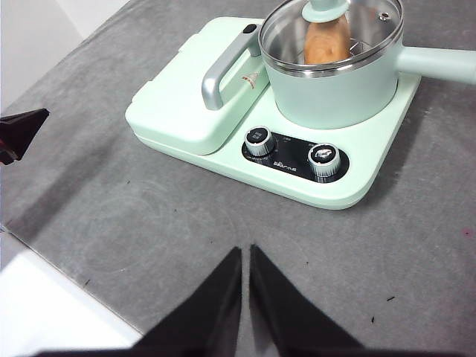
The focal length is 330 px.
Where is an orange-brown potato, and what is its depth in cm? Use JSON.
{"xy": [328, 39], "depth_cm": 37.2}
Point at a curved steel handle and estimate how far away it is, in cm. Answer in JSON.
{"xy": [247, 40], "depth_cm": 43.4}
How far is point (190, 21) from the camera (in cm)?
78.7
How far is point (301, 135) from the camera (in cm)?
41.0
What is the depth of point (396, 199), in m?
0.385
